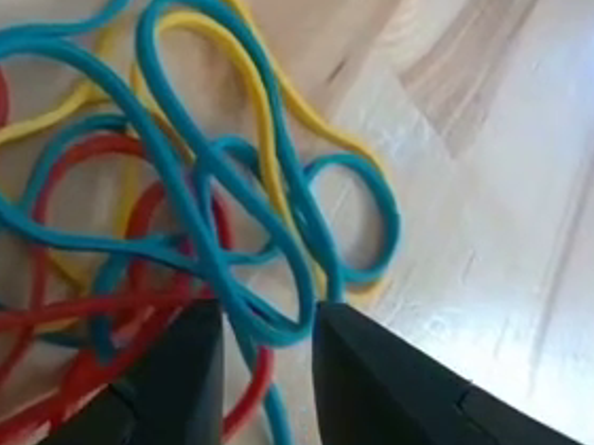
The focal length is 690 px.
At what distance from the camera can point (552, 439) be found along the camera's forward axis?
0.230ft

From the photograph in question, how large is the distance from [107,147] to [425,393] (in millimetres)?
64

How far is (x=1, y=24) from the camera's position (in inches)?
4.06

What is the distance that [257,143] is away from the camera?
13.7 cm

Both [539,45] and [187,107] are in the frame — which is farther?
[539,45]

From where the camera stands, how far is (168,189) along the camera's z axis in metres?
0.113

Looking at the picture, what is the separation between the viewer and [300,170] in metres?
0.141

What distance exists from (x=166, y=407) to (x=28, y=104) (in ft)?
0.193

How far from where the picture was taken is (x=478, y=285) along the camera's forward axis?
0.190m

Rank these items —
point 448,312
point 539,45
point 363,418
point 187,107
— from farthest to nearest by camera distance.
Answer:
1. point 539,45
2. point 448,312
3. point 187,107
4. point 363,418

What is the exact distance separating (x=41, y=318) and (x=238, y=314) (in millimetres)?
33

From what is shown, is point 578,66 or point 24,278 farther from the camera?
point 578,66

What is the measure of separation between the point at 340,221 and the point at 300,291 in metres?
0.023

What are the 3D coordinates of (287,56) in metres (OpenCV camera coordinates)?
(-0.002, -0.035, 0.148)

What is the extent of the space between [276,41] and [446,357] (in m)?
0.088

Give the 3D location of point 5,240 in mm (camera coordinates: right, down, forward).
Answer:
(-44, 3, 99)

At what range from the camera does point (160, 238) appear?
0.116m

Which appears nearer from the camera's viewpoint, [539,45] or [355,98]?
[355,98]

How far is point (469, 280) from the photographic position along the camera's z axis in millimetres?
187

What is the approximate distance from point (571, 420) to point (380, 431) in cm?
15.8

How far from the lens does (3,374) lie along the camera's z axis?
0.095 m

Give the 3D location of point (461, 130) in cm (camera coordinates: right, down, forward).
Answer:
(4.3, -2.5, 19.2)

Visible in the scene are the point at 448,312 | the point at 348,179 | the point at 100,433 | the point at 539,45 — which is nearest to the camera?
the point at 100,433
